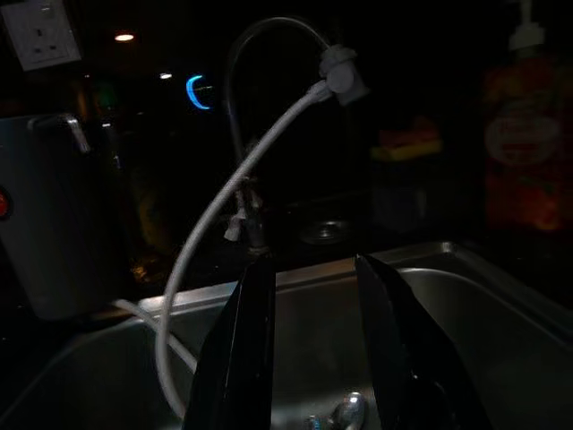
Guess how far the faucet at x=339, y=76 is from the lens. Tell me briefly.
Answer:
Maybe 360 millimetres.
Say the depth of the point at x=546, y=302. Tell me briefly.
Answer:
About 319 millimetres.
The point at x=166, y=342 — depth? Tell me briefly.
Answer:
Close to 335 millimetres.
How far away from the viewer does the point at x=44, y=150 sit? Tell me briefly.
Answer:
About 377 millimetres.
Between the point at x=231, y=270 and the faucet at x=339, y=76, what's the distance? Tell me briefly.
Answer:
My estimate is 275 millimetres.
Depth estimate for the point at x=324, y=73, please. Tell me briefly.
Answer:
378 millimetres from the camera.
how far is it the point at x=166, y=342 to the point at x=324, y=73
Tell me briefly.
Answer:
Close to 305 millimetres.
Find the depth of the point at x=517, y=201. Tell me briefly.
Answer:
It's 416 millimetres away.
